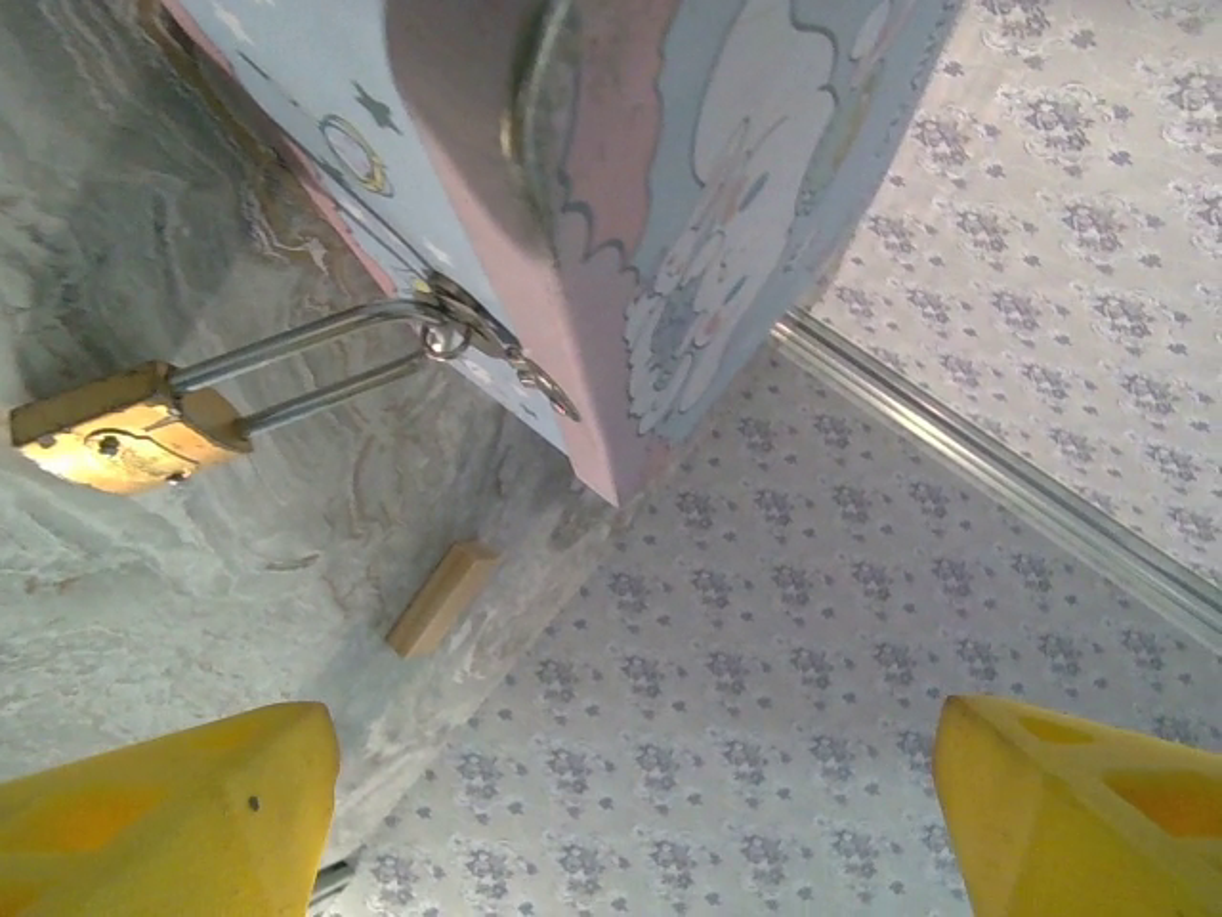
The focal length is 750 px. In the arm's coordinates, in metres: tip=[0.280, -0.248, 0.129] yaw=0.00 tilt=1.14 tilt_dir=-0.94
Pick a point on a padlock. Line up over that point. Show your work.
Padlock: pixel (125, 430)
Going straight down, the gripper lands at: (44, 253)
Offset right in the image: about -0.015 m, ignoring height (the point only appears right of the landing spot because of the viewpoint)
Offset up in the image: about -0.020 m
Image right, in the arm's axes = (cos(yaw), sin(yaw)) = (cos(0.00), sin(0.00)) = (1.000, 0.000)
Image up, in the arm's axes = (-sin(yaw), cos(yaw)) = (0.000, 1.000)
Move = offset right * image right + offset up * image up = -0.015 * (1.000, 0.000) + (-0.020) * (0.000, 1.000) = (-0.015, -0.020) m
Goal = tip + move = (0.280, -0.248) + (-0.015, -0.020) = (0.265, -0.268) m
Distance to move = sqrt((-0.015)^2 + (-0.020)^2) = 0.025 m
Lined up already (within 0.02 m)? 0.025 >= 0.02, so no
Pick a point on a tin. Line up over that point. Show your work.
Tin: pixel (764, 191)
Going straight down, the gripper lands at: (44, 253)
Offset right in the image: about 0.086 m
Offset up in the image: about -0.014 m, ignoring height (the point only appears above the landing spot because of the viewpoint)
Image right, in the arm's axes = (cos(yaw), sin(yaw)) = (cos(0.00), sin(0.00)) = (1.000, 0.000)
Image up, in the arm's axes = (-sin(yaw), cos(yaw)) = (0.000, 1.000)
Move = offset right * image right + offset up * image up = 0.086 * (1.000, 0.000) + (-0.014) * (0.000, 1.000) = (0.086, -0.014) m
Goal = tip + move = (0.280, -0.248) + (0.086, -0.014) = (0.366, -0.262) m
Distance to move = sqrt(0.086^2 + (-0.014)^2) = 0.087 m
Lined up already (within 0.02 m)? 0.087 >= 0.02, so no
